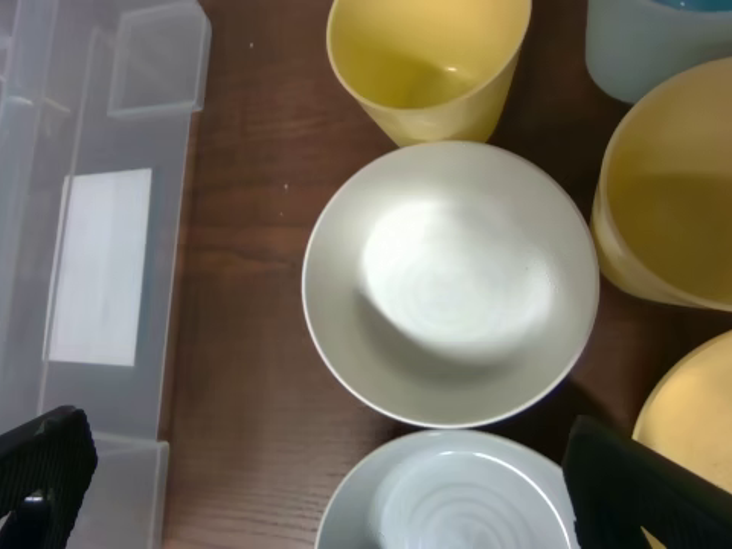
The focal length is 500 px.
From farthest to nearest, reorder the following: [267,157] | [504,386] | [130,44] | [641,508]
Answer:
[130,44], [267,157], [504,386], [641,508]

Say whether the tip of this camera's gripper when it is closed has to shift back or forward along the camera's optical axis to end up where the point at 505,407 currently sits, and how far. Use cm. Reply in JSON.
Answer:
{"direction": "forward", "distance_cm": 10.2}

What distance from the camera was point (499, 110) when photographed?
0.736ft

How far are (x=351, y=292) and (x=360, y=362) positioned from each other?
0.038m

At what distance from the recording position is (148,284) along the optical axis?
292 mm

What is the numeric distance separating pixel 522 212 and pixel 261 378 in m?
0.158

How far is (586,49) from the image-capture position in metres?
0.239

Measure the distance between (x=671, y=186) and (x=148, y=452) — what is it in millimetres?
296

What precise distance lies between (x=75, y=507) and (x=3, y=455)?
25 millimetres

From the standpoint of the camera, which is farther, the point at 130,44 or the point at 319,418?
the point at 130,44

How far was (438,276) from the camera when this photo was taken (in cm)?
25.1

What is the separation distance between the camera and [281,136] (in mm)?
288

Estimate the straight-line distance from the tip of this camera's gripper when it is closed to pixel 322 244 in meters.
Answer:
0.142

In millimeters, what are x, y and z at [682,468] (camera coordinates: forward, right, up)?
(76, 46, -28)

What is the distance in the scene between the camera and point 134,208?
301 millimetres

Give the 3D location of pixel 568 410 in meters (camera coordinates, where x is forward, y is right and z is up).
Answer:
(0.230, 0.090, -0.061)

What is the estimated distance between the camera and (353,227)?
239 mm

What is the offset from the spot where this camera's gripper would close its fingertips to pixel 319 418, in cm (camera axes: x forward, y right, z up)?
(16.3, -1.6, -4.1)

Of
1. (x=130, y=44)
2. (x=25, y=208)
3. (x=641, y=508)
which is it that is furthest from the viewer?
(x=130, y=44)

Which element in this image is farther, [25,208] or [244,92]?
[244,92]

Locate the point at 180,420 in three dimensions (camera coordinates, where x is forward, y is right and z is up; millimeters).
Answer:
(277, -107, -84)

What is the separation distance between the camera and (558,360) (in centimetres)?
19.9

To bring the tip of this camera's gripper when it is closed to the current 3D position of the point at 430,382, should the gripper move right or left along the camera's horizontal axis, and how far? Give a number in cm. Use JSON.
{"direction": "right", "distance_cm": 3.9}

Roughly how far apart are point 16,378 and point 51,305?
0.150m

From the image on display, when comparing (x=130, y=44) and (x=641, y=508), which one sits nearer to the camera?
(x=641, y=508)

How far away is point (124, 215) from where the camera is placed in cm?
30.2

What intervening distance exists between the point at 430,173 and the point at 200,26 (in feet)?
0.623
